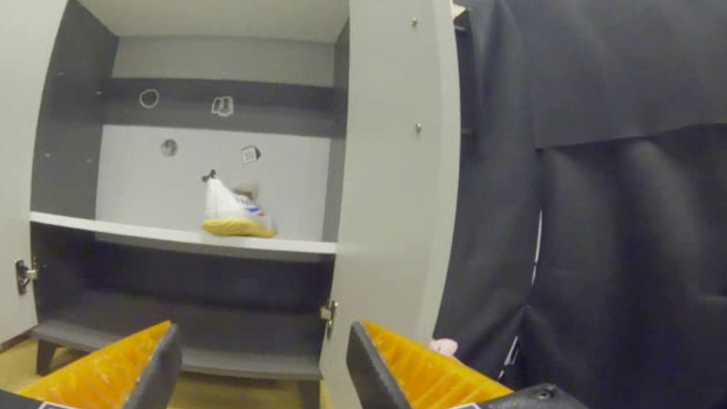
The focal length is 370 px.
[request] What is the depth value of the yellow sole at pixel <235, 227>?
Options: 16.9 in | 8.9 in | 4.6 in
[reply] 16.9 in
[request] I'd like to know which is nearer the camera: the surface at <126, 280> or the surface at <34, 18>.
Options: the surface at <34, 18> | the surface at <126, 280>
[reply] the surface at <34, 18>
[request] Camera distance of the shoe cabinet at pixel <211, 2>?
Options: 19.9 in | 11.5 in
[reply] 19.9 in
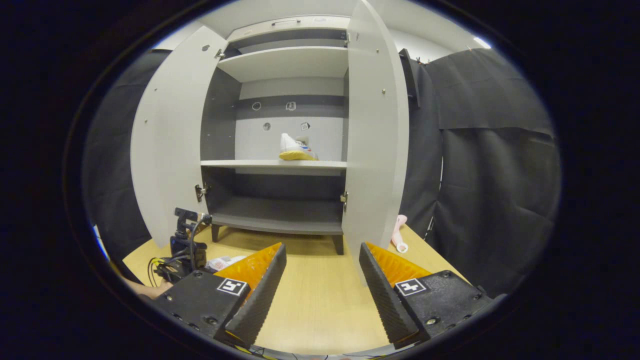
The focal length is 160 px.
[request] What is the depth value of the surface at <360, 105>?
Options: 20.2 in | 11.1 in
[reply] 11.1 in
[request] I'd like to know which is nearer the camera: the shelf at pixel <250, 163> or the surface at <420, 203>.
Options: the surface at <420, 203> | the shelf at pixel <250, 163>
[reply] the shelf at pixel <250, 163>
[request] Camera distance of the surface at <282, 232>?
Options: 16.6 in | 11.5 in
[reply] 16.6 in
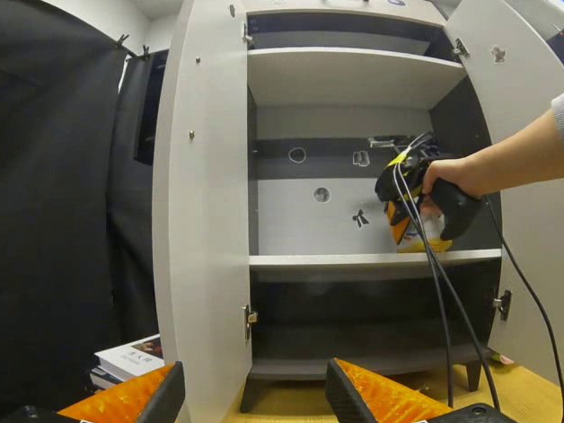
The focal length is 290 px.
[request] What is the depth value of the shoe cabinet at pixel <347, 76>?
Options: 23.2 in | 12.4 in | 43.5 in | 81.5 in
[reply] 23.2 in
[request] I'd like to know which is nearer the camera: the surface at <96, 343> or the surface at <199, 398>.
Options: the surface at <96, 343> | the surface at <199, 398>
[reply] the surface at <199, 398>
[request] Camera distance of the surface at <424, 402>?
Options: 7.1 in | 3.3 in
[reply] 3.3 in
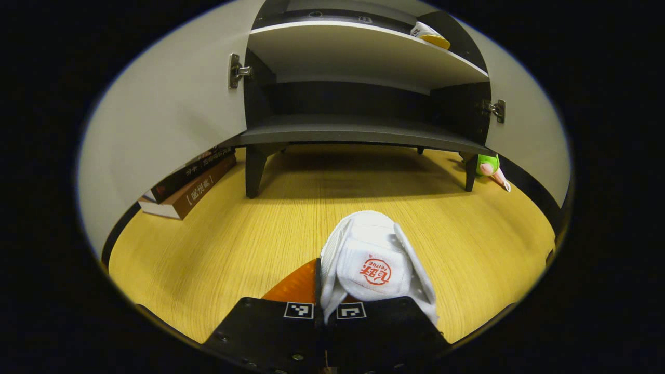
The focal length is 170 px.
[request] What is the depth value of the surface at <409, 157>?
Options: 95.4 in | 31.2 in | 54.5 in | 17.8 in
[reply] 17.8 in
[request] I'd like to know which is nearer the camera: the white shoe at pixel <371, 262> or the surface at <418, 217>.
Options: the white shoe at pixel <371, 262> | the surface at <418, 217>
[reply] the white shoe at pixel <371, 262>
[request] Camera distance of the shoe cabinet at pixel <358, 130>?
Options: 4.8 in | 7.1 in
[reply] 7.1 in
